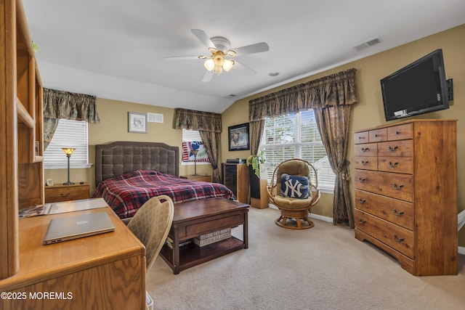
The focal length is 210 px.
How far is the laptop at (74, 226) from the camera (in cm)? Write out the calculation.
Opposite edges: (43, 240), (114, 226)
True size ≈ 37.2 cm
Size in pixels = √((114 - 43)² + (240 - 226)²) = 72 px
Distance from the camera = focal length · true size / size in pixels = 210 · 37.2 / 72 = 108.5 cm
